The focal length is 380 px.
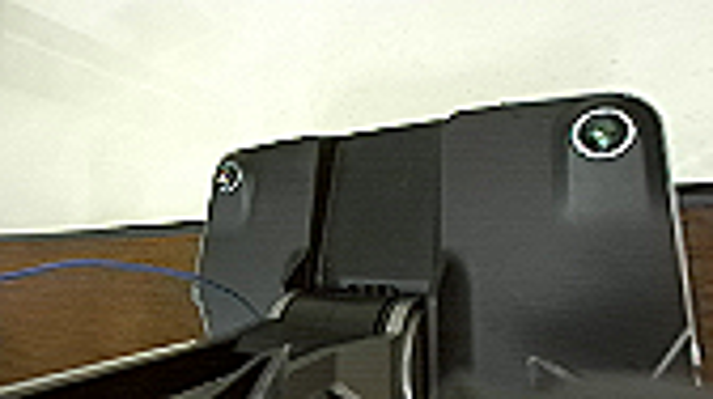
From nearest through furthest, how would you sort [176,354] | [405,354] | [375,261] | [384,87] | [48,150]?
[176,354] → [405,354] → [375,261] → [384,87] → [48,150]

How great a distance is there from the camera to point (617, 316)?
375mm

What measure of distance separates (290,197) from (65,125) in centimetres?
142.0

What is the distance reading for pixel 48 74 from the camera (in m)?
1.277

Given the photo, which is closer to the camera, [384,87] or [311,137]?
[311,137]

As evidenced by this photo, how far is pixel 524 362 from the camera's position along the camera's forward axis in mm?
396

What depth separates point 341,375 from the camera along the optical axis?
1.029ft

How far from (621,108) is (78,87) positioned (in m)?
1.591

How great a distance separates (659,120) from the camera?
38.9 cm

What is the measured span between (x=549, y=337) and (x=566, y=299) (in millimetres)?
43

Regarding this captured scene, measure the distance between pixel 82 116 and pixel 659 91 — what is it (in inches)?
69.35

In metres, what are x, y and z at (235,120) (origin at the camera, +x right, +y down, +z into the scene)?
(-0.333, -0.217, 1.065)

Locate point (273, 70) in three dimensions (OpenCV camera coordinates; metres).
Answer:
(-0.218, -0.343, 1.019)

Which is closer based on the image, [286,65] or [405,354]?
[405,354]

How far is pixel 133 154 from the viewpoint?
1.280 meters

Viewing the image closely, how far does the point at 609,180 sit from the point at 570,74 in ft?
1.251

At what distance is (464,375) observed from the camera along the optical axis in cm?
41.0

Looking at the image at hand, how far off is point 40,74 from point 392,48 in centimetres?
120.4

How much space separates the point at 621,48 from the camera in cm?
66.2

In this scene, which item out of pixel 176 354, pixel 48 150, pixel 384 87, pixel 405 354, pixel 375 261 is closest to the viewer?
pixel 176 354

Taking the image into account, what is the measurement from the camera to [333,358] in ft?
1.005

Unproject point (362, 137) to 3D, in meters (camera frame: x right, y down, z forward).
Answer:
(0.011, -0.098, 0.612)
